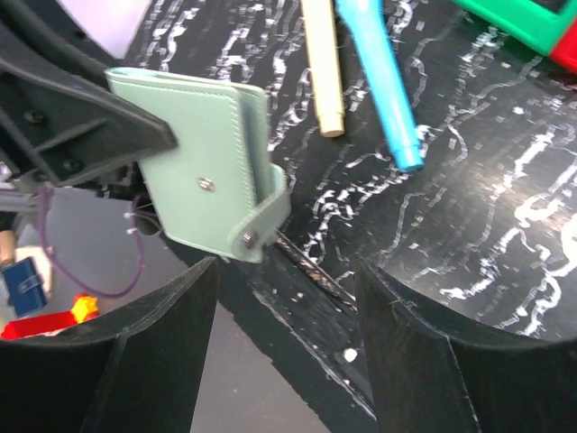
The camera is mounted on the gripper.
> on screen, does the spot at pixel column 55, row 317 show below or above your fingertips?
Below.
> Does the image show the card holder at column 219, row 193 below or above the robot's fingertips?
Above.
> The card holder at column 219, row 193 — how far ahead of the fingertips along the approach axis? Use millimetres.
45 mm.
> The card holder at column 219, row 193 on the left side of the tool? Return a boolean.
True
